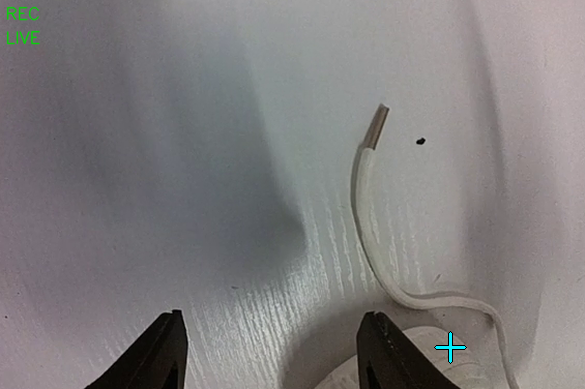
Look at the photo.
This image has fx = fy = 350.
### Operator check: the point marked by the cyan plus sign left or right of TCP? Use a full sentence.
In the photo, the point marked by the cyan plus sign is found to the right of the gripper.

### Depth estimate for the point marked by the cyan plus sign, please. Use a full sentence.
The point marked by the cyan plus sign appears at a camera distance of 0.129 meters.

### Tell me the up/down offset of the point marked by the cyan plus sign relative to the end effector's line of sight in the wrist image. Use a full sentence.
According to the wrist camera, the point marked by the cyan plus sign sits relative to the claw's center line at 0.049 meters down.

